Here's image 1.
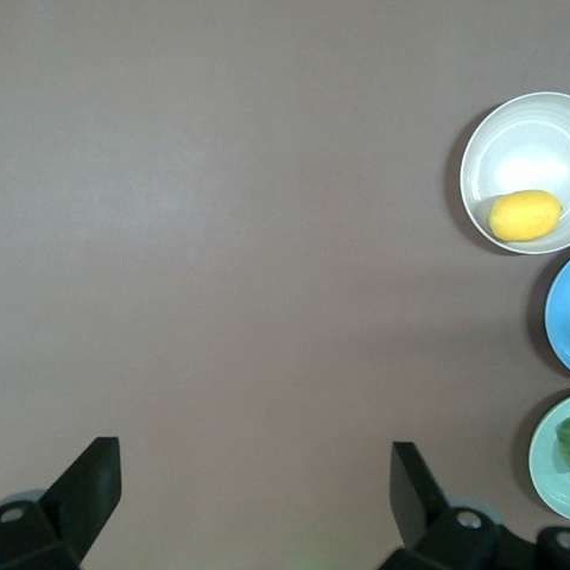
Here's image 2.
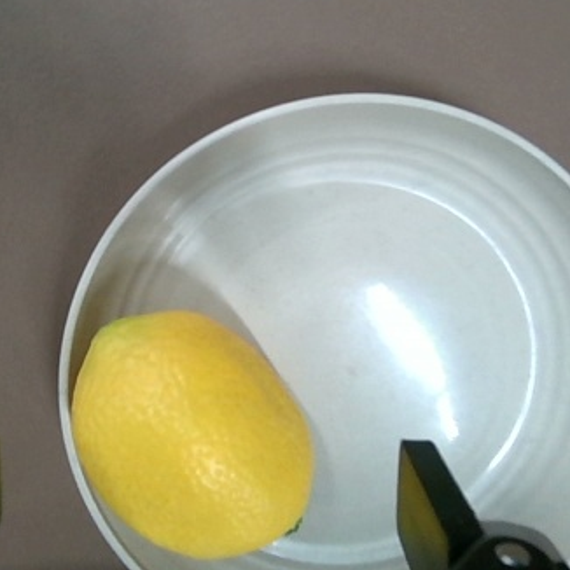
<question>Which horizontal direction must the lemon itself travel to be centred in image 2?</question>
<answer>right</answer>
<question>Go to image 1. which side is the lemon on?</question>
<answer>right</answer>
